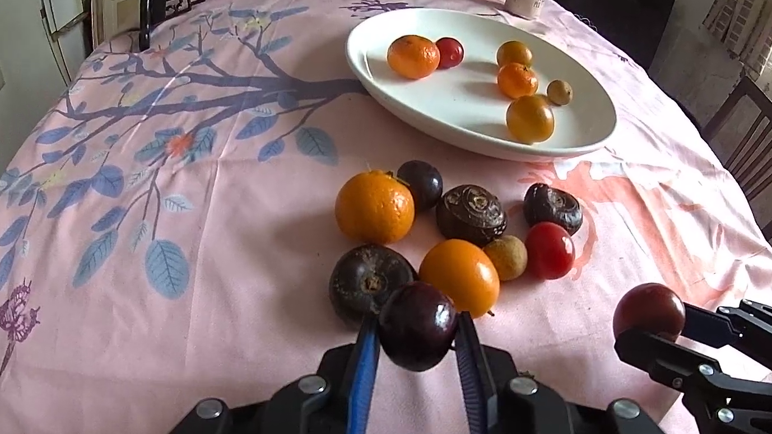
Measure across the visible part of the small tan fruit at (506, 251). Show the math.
True size ≈ 2.3 cm
Edges: (498, 238), (520, 276)
Size in pixels = sqrt((520 - 498)^2 + (276 - 238)^2) = 44 px
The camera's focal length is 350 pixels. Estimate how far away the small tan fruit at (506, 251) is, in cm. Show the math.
Depth = focal length * true size / size in pixels = 350 * 2.3 / 44 = 18.3 cm
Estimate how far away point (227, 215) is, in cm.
18.2
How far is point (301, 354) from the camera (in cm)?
14.7
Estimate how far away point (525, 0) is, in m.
0.456
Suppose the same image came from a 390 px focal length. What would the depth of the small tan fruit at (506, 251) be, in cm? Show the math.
Depth = focal length * true size / size in pixels = 390 * 2.3 / 44 = 20.4 cm
